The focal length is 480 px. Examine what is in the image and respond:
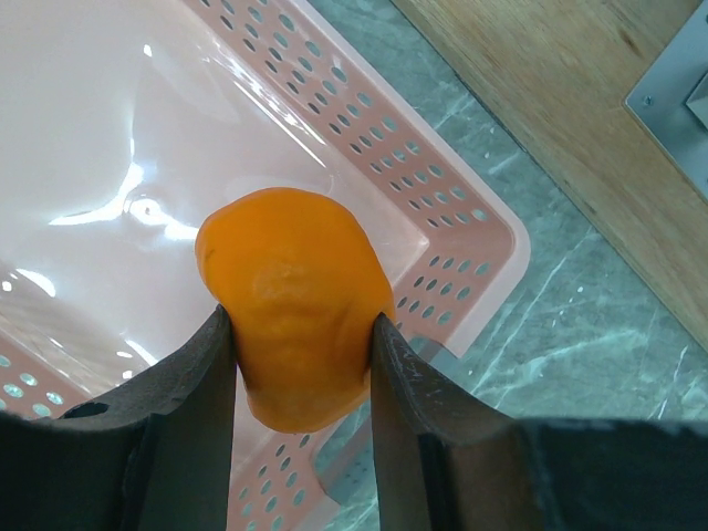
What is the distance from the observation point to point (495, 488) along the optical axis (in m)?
0.044

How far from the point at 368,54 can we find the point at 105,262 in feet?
0.617

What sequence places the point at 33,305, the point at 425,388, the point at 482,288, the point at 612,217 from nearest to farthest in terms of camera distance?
the point at 425,388
the point at 482,288
the point at 33,305
the point at 612,217

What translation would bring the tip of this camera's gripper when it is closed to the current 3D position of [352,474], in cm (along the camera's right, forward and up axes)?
(1.3, 5.0, -6.9)

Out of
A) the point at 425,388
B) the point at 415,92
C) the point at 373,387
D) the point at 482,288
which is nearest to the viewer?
the point at 425,388

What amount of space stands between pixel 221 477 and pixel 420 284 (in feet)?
0.581

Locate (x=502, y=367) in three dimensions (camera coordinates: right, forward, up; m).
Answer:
(0.096, 0.312, -0.066)

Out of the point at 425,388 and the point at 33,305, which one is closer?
the point at 425,388

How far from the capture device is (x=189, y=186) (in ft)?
0.828

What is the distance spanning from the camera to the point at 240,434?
0.267m

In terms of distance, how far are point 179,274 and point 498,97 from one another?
21.2 centimetres

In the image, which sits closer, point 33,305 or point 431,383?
point 431,383

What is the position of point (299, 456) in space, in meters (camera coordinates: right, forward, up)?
(-0.027, 0.233, -0.094)

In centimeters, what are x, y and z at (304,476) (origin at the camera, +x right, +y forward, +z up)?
(-2.3, 21.7, -9.7)

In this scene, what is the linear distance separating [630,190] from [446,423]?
0.306 metres

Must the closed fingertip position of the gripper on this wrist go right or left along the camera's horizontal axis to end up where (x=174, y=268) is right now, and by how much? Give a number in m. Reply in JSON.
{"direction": "left", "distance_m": 0.083}

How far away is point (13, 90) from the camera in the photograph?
228mm

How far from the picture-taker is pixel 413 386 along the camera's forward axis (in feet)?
0.292

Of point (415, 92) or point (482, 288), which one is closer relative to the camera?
point (482, 288)

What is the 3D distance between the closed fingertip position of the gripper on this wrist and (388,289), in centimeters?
2.7

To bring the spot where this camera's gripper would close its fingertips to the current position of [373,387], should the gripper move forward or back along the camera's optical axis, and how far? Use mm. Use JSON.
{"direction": "back", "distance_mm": 30}

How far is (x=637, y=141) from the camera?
31.7 cm

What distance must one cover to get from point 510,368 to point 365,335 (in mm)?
208

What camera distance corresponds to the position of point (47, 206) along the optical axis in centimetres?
23.4

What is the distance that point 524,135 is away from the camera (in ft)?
0.981

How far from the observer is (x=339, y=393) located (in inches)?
5.39

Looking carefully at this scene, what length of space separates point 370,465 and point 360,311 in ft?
0.315
